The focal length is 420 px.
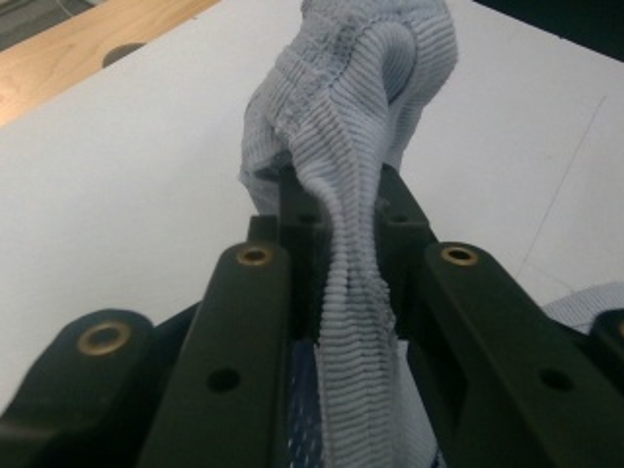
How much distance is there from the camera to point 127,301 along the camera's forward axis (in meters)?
0.205

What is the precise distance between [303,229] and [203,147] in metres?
0.197

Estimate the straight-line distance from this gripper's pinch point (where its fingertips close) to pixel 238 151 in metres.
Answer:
0.171

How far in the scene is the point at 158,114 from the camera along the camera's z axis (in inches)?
10.88

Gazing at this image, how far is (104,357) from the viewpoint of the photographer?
0.191 ft

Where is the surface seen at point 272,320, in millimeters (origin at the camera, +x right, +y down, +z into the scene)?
(-6, 13, 64)

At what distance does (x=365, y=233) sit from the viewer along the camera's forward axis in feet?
0.298

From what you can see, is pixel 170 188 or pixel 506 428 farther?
pixel 170 188

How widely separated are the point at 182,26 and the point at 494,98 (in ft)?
0.808

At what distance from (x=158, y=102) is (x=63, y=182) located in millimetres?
83

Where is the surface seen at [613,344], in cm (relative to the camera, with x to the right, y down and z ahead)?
(4.3, 1.6, 6.1)

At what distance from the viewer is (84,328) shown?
0.208ft

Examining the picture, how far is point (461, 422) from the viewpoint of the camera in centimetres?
6.7

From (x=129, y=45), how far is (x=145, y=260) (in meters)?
0.221

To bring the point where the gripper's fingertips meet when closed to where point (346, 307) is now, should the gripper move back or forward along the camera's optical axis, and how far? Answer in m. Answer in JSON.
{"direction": "back", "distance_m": 0.021}

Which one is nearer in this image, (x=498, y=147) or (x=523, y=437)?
(x=523, y=437)

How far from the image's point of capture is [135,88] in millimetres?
287

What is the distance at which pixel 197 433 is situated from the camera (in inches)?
1.85

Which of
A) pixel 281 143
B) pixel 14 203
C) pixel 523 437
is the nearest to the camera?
pixel 523 437

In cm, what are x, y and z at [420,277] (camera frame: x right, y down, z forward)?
(2.1, 0.8, 8.1)

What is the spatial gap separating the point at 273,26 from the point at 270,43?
0.024m

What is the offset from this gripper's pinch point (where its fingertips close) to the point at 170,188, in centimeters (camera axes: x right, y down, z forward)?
(-8.5, -2.2, 13.7)

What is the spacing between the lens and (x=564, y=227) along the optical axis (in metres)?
0.257

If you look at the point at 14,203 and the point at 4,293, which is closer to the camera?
the point at 4,293

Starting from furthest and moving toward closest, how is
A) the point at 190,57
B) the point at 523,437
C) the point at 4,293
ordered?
the point at 190,57
the point at 4,293
the point at 523,437

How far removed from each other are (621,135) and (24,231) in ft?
1.278

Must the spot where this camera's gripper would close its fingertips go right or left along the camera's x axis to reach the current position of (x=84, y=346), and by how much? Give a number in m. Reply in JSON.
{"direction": "left", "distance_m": 0.035}
